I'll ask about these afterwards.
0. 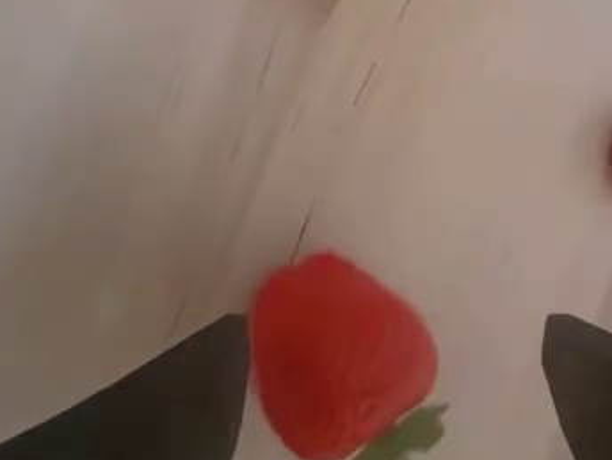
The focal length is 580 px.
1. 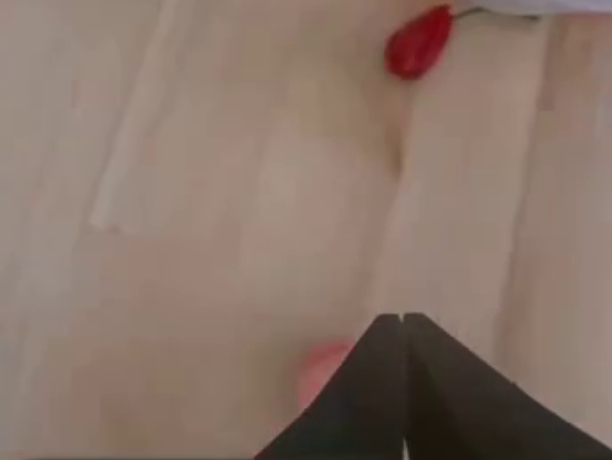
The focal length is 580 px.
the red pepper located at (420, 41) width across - 0.017 m.
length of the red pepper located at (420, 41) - 0.032 m.
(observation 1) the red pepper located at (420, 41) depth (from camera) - 0.199 m.
